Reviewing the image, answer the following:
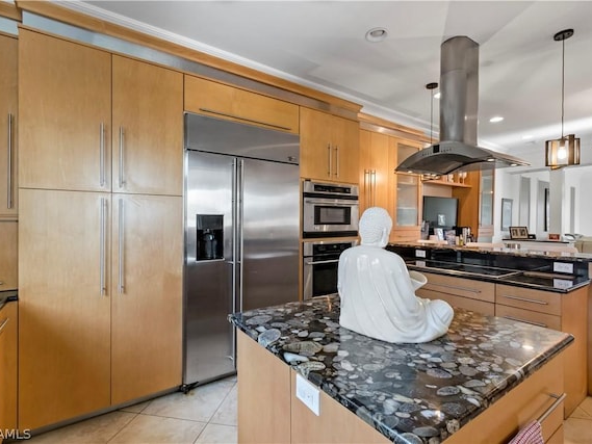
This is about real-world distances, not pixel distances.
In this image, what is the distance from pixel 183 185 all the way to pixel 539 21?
8.99 ft

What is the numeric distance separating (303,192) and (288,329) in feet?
6.09

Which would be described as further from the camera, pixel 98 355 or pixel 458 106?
pixel 458 106

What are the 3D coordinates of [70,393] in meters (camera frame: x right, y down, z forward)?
(-1.41, 1.07, 1.91)

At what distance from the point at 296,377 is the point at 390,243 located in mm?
2887

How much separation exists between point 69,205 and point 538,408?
2.50 metres

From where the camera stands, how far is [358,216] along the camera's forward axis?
11.6 feet

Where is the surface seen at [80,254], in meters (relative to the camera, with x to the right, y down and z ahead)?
(-1.35, 0.20, 1.93)

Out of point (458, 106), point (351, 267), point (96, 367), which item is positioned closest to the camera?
point (351, 267)

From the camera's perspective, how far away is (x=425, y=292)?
111 inches

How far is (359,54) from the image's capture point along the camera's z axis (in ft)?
8.56

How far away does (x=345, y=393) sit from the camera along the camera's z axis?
81cm

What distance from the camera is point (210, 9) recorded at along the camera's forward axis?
2.01 meters

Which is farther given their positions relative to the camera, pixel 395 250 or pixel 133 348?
pixel 395 250

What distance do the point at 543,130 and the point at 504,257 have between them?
3.51m

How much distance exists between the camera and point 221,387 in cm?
246

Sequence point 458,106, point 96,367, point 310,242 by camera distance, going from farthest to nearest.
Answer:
point 310,242
point 458,106
point 96,367

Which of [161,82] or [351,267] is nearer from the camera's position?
[351,267]

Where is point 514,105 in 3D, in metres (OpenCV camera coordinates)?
(2.70, -1.44, 3.90)

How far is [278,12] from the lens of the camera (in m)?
2.05

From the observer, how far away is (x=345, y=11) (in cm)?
204

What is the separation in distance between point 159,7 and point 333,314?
7.06ft

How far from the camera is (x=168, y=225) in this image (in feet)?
7.33
